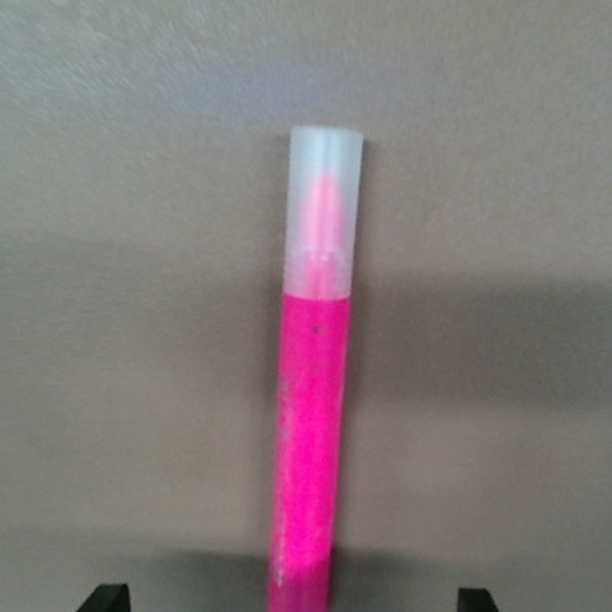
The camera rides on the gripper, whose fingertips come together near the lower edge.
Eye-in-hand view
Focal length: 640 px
> Could you estimate how far the magenta pen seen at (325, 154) is from the fingertips of the gripper (inches)?
4.4 inches
